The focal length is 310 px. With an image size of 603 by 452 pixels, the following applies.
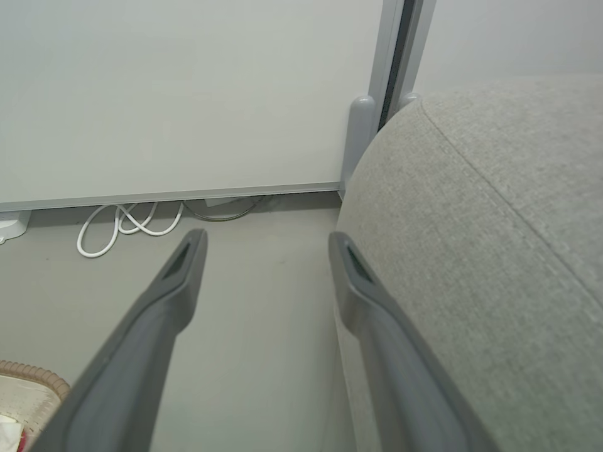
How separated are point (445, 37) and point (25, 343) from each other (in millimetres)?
772

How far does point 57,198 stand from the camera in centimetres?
52.5

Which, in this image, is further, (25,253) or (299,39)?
(25,253)

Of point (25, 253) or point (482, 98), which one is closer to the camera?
point (482, 98)

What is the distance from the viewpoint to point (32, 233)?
569mm

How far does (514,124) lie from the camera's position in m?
0.178

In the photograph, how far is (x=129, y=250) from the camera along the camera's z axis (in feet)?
1.813

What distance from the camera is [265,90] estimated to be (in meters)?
0.467

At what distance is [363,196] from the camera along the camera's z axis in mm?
255

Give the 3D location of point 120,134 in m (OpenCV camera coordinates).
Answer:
(-0.297, -0.150, 0.470)

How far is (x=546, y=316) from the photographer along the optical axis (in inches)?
4.33

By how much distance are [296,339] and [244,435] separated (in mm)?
138

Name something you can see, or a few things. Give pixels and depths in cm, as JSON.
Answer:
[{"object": "grey seat", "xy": [531, 219], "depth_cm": 13.2}]

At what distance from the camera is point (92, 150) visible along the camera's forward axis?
480 millimetres

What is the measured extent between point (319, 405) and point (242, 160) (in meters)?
0.397

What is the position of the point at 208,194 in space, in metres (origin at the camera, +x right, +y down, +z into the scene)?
(-0.182, -0.062, 0.577)

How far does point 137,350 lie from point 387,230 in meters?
0.172

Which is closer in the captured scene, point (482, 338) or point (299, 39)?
point (482, 338)
